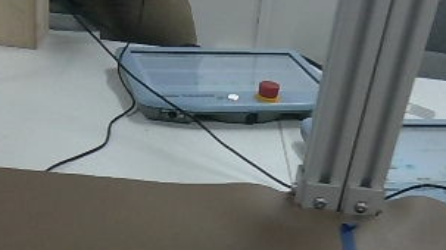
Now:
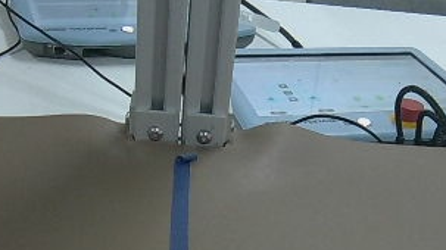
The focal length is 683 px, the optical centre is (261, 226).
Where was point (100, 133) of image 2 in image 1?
[270, 200]
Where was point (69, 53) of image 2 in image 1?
[183, 117]
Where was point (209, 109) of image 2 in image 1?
[368, 183]
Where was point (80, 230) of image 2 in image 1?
out of view
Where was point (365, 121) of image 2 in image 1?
out of view
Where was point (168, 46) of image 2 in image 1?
[340, 130]
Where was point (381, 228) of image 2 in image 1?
out of view
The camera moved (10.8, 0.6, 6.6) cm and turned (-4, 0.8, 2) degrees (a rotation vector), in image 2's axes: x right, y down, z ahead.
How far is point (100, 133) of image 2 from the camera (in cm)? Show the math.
Same point in image 1: (270, 200)
Lens distortion: small
With the camera's turn undone = (270, 200) rotated by (4, -0.8, -2) degrees = (259, 152)
Disparity in x = 259 − 100 = 159 px
Pixels from centre = 259 − 261 = -2 px
Depth = (focal length × move right − pixels from centre × move ahead) / disparity = (683 × 10.8 − (-2) × 6.6) / 159 = (7376.4 − (-13.2)) / 159 = 7389.6 / 159 = 46.5 cm
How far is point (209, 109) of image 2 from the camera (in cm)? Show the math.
Same point in image 1: (368, 183)
Lens distortion: small
With the camera's turn undone = (368, 183) rotated by (4, -0.8, -2) degrees = (357, 131)
Disparity in x = 357 − 209 = 148 px
Pixels from centre = 357 − 261 = 96 px
Depth = (focal length × move right − pixels from centre × move ahead) / disparity = (683 × 10.8 − 96 × 6.6) / 148 = (7376.4 − 633.6) / 148 = 6742.8 / 148 = 45.6 cm
